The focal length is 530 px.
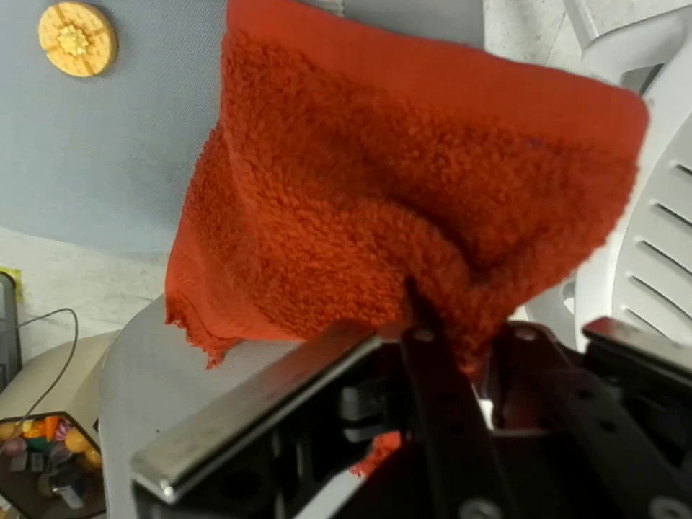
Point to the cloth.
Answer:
[358,187]

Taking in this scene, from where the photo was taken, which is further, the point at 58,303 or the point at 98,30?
the point at 58,303

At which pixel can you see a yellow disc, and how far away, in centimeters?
(76, 40), 55.2 centimeters

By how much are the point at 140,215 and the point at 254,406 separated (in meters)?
0.629

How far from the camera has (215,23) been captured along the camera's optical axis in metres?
0.573

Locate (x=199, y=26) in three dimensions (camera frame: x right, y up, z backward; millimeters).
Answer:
(-157, 250, -571)

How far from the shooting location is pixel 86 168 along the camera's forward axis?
0.636 m

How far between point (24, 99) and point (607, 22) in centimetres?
87.2

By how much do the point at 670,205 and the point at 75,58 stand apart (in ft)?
1.960

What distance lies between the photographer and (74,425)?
1107 millimetres

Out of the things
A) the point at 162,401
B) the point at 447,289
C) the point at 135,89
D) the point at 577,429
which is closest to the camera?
the point at 577,429

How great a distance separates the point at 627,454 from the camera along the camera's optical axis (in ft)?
0.260

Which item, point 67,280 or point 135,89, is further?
point 67,280

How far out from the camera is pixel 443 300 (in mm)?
141

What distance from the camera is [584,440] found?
0.083 meters

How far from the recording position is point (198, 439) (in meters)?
0.092

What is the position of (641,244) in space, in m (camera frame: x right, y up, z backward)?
(0.273, 0.014, -0.483)

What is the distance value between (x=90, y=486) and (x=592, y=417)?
138.1cm

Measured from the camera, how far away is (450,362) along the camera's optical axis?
0.108m
